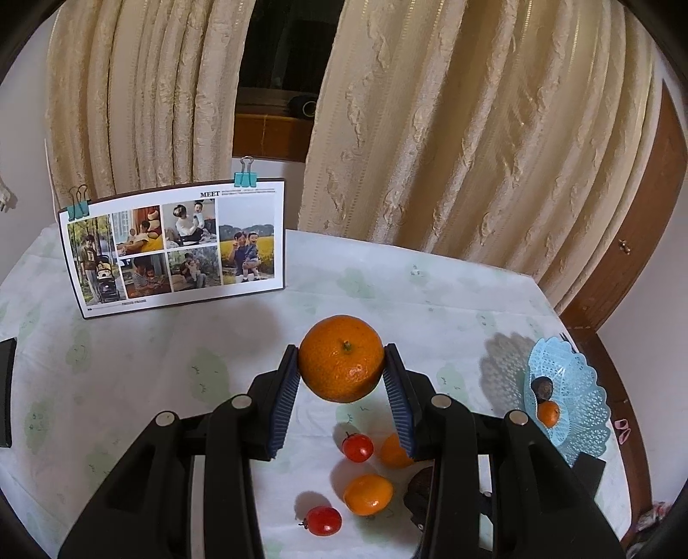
After mirroring the image horizontally, which of the two has the larger x coordinate, the red tomato at pixel column 357, row 447 or the dark brown fruit at pixel column 543, row 387?
A. the red tomato
B. the dark brown fruit
A
Sweeping the red tomato at pixel column 357, row 447 farther from the dark brown fruit at pixel column 543, row 387: fingers go on which side of the red tomato at pixel column 357, row 447, right or left, in the camera view?
A. right
B. left
A
Relative to the orange at pixel column 340, row 352, does the dark brown fruit at pixel column 543, row 387 belong to the foreground or the background of the shot?
A. the foreground
B. the background
B
